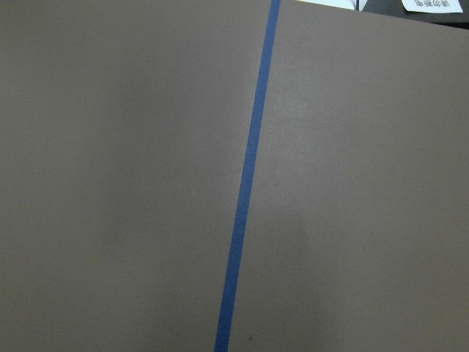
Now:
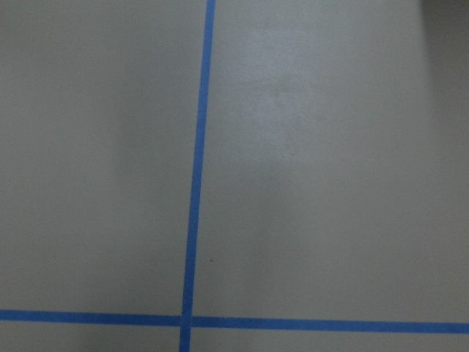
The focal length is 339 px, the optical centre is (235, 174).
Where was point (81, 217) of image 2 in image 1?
[88, 260]
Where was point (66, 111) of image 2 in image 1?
[89, 125]
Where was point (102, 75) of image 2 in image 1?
[138, 90]
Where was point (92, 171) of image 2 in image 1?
[111, 202]
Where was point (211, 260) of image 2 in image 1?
[250, 338]
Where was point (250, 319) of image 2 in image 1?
out of view
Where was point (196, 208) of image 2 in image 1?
[235, 265]
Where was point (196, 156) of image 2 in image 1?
[240, 198]
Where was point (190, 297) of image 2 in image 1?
out of view
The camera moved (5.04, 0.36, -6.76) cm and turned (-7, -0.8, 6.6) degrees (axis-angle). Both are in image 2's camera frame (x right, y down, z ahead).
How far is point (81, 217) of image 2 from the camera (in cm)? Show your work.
In image 1: (88, 260)
Lens distortion: small
Corrected for the turn = (88, 260) rotated by (7, 0.8, -6.6) degrees = (105, 232)
Disparity in x = 105 - 81 = 24 px
Pixels from centre = 105 - 235 = -130 px
Depth = (focal length * move right - pixels from centre * move ahead) / disparity = (339 * 5.04 - (-130) * (-6.76)) / 24 = (1708.56 - 878.8) / 24 = 829.76 / 24 = 34.6 cm
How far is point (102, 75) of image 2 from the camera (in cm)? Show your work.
In image 1: (138, 90)
Lens distortion: small
Corrected for the turn = (138, 90) rotated by (7, 0.8, -6.6) degrees = (128, 57)
Disparity in x = 128 - 102 = 26 px
Pixels from centre = 128 - 235 = -107 px
Depth = (focal length * move right - pixels from centre * move ahead) / disparity = (339 * 5.04 - (-107) * (-6.76)) / 26 = (1708.56 - 723.32) / 26 = 985.24 / 26 = 37.9 cm
